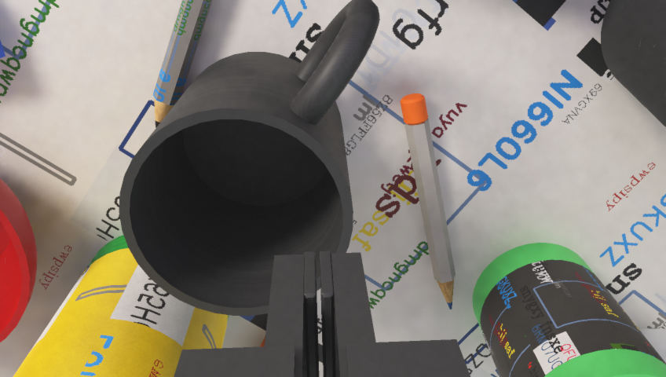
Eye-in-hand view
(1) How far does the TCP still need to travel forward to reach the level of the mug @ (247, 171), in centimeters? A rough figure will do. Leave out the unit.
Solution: 13
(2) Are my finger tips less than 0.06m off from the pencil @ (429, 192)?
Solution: no
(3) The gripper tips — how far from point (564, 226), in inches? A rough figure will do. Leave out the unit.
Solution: 7
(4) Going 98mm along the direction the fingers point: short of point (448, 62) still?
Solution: yes
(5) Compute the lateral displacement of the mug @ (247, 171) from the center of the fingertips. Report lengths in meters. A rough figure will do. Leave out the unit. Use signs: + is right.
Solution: -0.03
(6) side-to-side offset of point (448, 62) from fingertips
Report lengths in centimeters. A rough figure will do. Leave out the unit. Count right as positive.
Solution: +5
